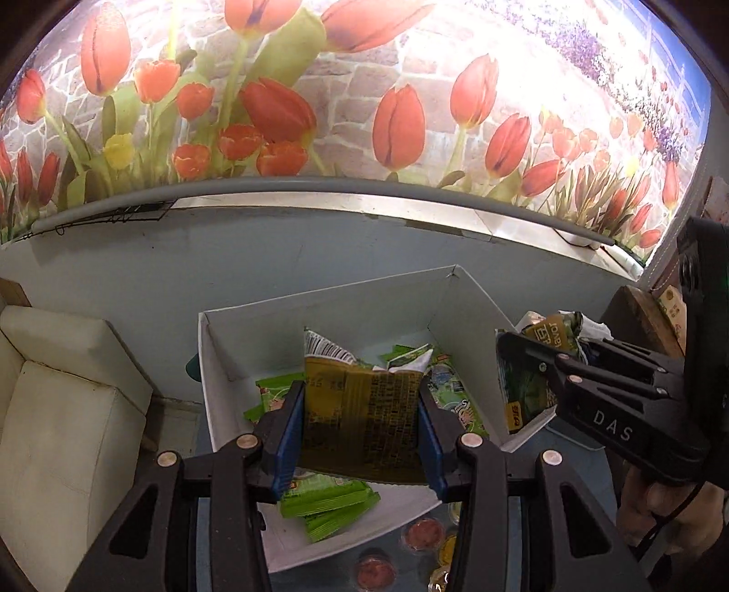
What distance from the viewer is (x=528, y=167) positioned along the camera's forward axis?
0.965ft

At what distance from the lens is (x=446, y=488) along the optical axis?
0.065m

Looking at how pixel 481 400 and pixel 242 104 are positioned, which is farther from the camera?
pixel 481 400

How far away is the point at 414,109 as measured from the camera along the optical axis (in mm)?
236

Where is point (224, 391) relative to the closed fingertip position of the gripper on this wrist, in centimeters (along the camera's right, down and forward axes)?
(-13.0, 4.0, 11.0)

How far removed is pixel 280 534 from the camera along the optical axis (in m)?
0.197

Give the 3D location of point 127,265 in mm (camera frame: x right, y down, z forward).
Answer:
(-409, -86, 361)

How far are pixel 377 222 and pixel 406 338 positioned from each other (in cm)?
16.2

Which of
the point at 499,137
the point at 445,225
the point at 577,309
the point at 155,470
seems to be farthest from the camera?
the point at 577,309

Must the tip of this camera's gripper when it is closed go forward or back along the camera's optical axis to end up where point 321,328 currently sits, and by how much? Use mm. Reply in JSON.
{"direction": "forward", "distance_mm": 162}

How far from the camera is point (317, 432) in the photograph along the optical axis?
0.108 m

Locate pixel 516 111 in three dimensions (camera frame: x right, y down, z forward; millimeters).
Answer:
(189, -245, 231)

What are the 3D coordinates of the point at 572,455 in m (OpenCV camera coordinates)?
(0.312, 0.207, 0.283)

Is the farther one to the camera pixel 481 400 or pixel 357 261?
pixel 357 261

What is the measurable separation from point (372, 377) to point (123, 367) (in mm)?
750

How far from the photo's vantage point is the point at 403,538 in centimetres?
21.2

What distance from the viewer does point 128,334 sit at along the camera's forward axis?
49.6 cm

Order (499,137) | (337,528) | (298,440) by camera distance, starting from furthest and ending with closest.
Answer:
(499,137), (337,528), (298,440)

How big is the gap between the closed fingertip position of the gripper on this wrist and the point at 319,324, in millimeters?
164

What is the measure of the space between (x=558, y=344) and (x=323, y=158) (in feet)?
0.921

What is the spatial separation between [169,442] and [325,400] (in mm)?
955

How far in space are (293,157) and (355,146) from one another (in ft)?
0.223

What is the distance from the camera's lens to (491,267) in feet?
1.398

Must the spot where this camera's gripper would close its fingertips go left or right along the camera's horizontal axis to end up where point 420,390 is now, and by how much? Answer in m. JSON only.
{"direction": "right", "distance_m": 0.024}

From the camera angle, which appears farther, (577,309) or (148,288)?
(577,309)

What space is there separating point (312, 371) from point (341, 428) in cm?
2.6

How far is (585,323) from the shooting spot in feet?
0.884
